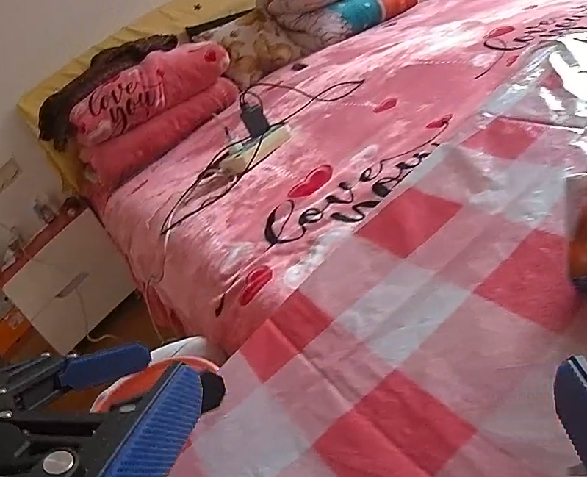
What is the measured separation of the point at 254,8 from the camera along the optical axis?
214.9 cm

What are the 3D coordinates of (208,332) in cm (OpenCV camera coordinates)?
(-12.0, 12.7, 60.8)

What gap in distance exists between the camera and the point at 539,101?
0.333 m

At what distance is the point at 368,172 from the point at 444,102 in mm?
214

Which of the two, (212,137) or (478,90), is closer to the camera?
(478,90)

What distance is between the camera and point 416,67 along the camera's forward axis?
0.959 m

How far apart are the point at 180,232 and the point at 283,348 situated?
624mm

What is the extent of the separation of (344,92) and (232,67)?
0.935 meters

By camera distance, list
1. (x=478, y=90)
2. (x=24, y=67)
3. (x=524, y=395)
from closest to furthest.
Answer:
1. (x=524, y=395)
2. (x=478, y=90)
3. (x=24, y=67)

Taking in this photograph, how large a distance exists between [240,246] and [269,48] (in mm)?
1539

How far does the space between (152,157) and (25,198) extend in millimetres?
838

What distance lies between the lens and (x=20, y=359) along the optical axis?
164.3 cm

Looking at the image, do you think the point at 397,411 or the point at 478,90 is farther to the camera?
the point at 478,90

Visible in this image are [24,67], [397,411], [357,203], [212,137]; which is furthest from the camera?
[24,67]

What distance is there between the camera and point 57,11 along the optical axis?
5.924ft

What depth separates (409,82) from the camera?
895mm

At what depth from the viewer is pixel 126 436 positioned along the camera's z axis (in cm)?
8.4

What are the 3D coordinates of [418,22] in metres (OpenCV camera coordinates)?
(0.431, -0.801, 1.488)

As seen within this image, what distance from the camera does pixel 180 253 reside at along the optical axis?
78.6cm

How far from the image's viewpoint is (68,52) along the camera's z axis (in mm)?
1884

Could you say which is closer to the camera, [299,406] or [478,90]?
[299,406]

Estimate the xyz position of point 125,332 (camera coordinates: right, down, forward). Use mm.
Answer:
(-666, 356, 1657)

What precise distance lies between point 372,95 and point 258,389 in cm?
83.0
